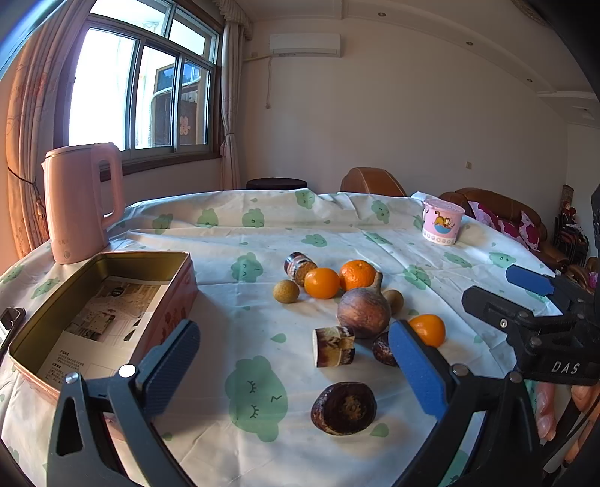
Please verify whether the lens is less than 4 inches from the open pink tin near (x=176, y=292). Nope
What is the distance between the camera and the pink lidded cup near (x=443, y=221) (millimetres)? ~408 millimetres
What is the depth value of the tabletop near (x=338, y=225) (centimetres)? ~46.7 centimetres
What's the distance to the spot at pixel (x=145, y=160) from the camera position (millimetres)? ~1185 millimetres
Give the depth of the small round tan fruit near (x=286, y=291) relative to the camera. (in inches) ~9.3 inches
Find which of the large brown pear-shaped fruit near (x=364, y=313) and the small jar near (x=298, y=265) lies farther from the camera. The small jar
